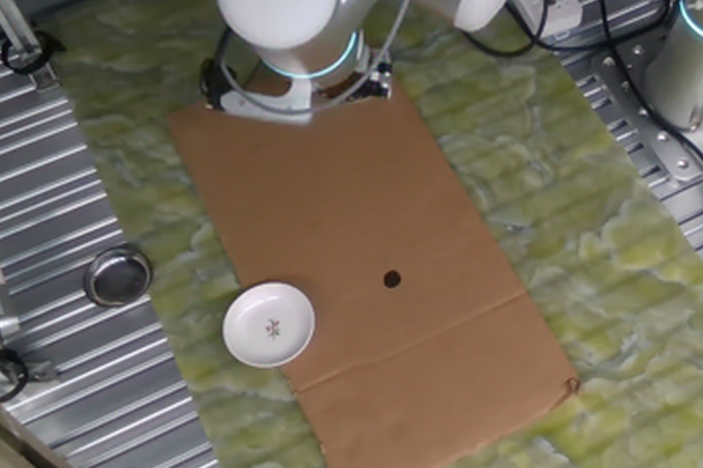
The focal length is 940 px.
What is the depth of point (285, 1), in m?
0.734
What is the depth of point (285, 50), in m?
0.754
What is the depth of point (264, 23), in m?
0.736
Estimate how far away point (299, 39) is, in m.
0.746
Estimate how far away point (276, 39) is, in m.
0.741
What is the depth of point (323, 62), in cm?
83.3
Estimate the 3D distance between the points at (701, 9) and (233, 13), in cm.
56.6
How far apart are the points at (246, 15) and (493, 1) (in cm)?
20.7
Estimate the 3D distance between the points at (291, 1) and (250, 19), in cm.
3.5
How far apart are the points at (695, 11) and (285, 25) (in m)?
0.542
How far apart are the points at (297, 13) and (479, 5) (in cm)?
15.8
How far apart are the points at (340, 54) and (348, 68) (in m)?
0.071
